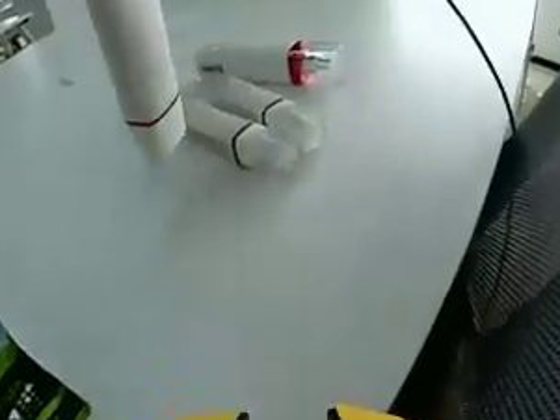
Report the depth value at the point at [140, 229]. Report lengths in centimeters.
26.7 centimeters
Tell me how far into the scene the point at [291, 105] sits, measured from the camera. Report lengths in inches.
11.9 inches
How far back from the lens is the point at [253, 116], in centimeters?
30.8 centimeters
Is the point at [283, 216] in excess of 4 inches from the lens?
Yes
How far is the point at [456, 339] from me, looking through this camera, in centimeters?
19.3 centimeters
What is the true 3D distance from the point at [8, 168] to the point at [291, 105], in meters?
0.336 meters
